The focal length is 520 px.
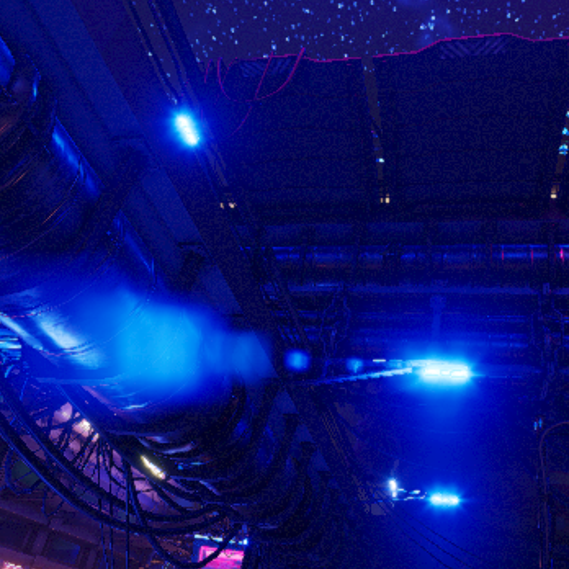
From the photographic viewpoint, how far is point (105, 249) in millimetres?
5442

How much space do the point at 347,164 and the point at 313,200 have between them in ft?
5.16

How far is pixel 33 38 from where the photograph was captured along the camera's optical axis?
203 inches

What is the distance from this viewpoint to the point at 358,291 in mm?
13507

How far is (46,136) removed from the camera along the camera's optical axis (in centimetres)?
467

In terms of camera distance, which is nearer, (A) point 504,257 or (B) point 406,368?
(B) point 406,368

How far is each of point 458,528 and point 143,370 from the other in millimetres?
20244

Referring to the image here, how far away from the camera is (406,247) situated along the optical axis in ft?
47.2

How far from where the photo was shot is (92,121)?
573 cm

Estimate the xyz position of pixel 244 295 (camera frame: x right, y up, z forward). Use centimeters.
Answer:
(-55, -20, 784)

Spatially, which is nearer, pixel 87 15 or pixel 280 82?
pixel 87 15

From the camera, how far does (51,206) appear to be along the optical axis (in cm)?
487

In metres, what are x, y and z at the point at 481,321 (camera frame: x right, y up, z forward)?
(5.13, -0.98, 13.14)

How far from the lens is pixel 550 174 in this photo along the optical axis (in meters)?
12.9

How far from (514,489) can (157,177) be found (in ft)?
72.6

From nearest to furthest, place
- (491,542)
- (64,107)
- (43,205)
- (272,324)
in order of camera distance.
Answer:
(43,205) → (64,107) → (272,324) → (491,542)

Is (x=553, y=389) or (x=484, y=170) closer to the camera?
(x=553, y=389)

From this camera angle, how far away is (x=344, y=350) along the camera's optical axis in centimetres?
1278

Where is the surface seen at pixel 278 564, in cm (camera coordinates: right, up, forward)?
(-21, -1090, 1901)

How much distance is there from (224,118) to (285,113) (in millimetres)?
1590

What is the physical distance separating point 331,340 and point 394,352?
1.60 metres

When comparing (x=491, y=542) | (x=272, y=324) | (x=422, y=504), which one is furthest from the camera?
(x=422, y=504)

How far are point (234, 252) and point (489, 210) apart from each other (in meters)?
8.81
